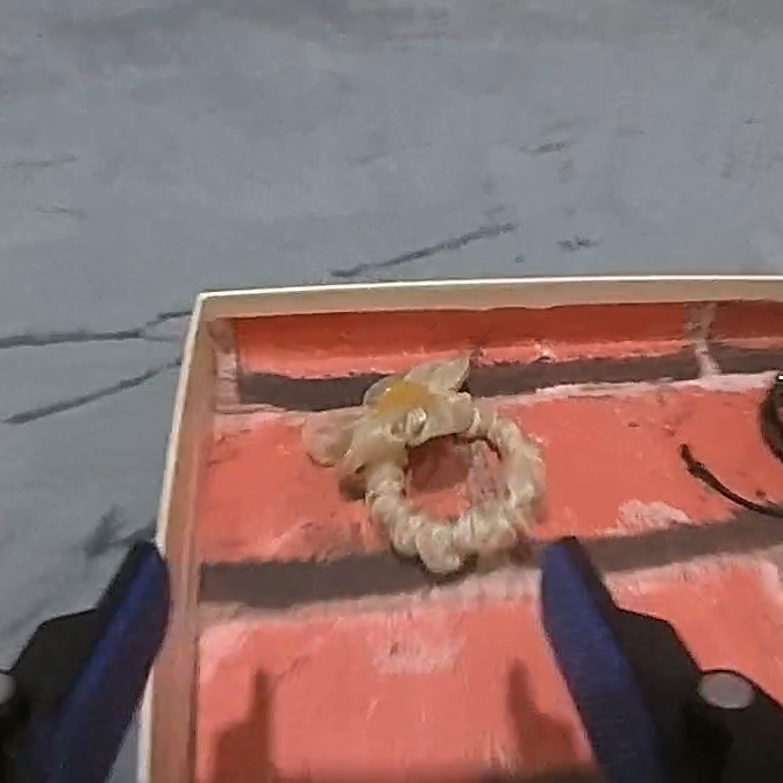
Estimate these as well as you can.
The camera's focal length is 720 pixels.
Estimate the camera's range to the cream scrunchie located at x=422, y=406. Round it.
24 cm.
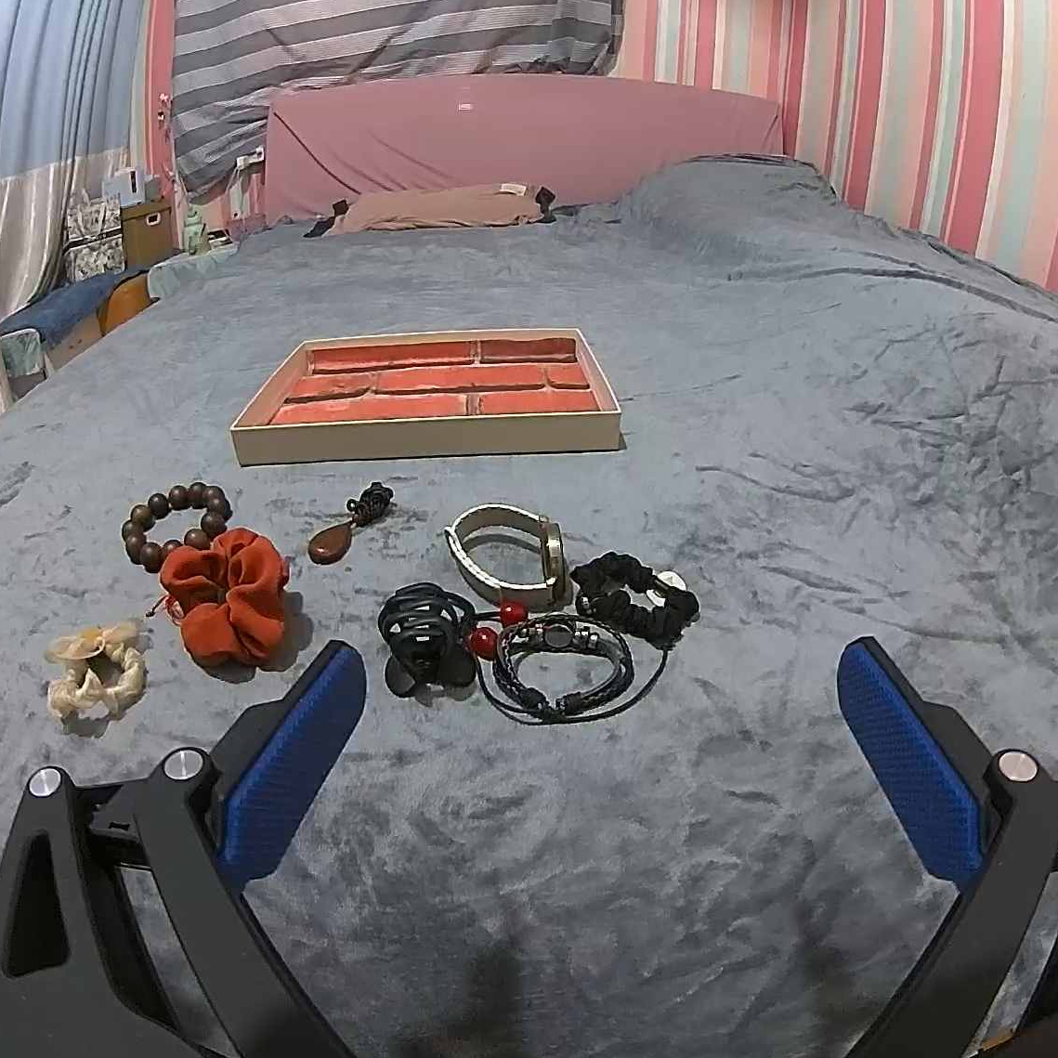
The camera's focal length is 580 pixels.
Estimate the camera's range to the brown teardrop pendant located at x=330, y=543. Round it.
34 cm.
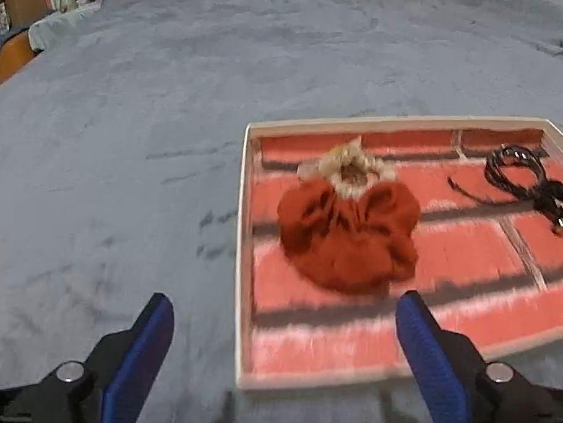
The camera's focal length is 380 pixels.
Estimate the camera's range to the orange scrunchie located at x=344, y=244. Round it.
23 cm.
